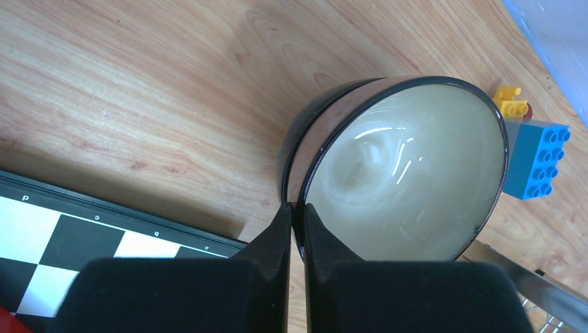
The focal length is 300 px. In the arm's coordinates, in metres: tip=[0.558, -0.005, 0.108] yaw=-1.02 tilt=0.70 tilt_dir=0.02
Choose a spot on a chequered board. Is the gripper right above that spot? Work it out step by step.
Chequered board: at (52, 241)
Going straight down, the gripper lands at: (254, 163)
Error right in the picture ≈ -0.128 m
Error up in the picture ≈ -0.032 m
Picture right, in the arm's axes = (cos(yaw), sin(yaw)) = (cos(-1.02), sin(-1.02)) = (0.523, -0.852)
Picture up, in the arm's axes = (-sin(yaw), cos(yaw)) = (0.852, 0.523)
Move = error right · picture right + error up · picture up = -0.128 · (0.523, -0.852) + (-0.032) · (0.852, 0.523) = (-0.094, 0.092) m
Target = tip + move = (0.558, -0.005) + (-0.094, 0.092) = (0.464, 0.087) m
Distance to move = √((-0.094)² + 0.092²) = 0.132 m
Lined up (within 0.02 m)? 0.132 ≥ 0.02, so no
